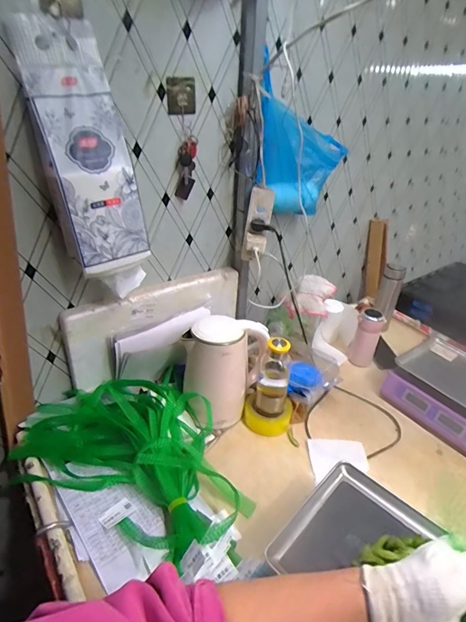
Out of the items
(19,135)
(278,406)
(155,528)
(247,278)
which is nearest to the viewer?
(19,135)

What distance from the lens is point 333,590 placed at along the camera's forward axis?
0.33 metres

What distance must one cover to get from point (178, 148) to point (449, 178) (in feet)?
4.38

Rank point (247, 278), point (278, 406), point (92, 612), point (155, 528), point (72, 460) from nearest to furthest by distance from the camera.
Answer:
point (92, 612) < point (155, 528) < point (72, 460) < point (278, 406) < point (247, 278)

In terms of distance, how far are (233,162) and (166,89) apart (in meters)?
0.21

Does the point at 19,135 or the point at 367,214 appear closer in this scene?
the point at 19,135

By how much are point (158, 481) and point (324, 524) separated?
0.31 metres

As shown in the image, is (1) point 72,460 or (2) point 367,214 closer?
(1) point 72,460

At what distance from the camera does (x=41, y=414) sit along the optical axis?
32.66 inches

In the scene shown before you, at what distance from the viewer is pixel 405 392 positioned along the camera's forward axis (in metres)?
0.95

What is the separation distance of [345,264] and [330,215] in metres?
0.24

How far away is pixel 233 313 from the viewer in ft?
3.36

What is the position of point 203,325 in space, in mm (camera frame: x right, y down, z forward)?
(-64, 31, 824)

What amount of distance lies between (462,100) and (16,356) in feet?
5.52

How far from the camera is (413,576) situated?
32.2 centimetres

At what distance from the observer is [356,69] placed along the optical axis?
988 mm

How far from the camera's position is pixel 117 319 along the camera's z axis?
822 mm

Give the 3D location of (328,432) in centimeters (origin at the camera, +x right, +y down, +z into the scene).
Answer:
(22.9, 29.1, 90.9)

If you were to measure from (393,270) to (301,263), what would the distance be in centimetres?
28.6

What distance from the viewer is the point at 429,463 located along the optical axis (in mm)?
847

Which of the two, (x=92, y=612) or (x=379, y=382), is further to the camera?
(x=379, y=382)

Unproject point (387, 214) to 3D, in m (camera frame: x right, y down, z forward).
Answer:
(0.571, -0.359, 1.399)

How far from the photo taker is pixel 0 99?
0.57m
